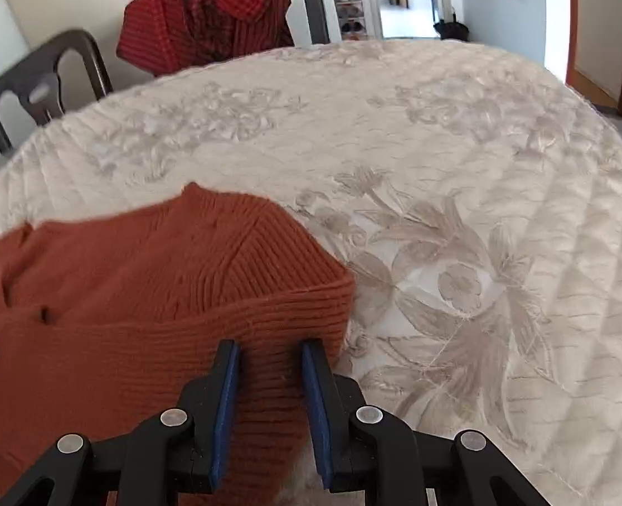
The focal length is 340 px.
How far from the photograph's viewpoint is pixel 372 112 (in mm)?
235

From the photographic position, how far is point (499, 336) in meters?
0.112

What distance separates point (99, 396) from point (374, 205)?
15.2 centimetres

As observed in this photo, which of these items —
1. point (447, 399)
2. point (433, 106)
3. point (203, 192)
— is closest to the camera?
point (447, 399)

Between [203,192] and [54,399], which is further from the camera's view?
[203,192]

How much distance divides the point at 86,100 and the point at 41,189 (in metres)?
0.459

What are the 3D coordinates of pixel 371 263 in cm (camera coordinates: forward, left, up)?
(14.5, -2.6, -0.4)

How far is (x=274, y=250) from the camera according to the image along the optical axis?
14.3 centimetres

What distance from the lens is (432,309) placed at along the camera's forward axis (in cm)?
12.5

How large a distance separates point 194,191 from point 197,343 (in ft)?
0.318

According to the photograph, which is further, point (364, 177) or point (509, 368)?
point (364, 177)

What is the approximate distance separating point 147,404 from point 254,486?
50mm

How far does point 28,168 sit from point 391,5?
4.238m

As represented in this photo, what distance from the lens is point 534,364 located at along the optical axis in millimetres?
102

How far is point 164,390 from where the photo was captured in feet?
0.363

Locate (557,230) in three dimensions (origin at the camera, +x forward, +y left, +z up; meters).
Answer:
(0.139, -0.123, 0.012)

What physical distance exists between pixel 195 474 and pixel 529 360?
11.4 centimetres

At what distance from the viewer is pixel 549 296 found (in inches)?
4.65

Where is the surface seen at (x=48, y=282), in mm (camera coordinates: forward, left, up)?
(164, 158, -17)

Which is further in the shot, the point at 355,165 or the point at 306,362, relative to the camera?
the point at 355,165

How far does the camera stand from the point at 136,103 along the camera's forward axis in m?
0.370

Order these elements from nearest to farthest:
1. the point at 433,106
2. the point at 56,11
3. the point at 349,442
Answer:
1. the point at 349,442
2. the point at 433,106
3. the point at 56,11

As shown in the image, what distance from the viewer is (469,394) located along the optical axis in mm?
101
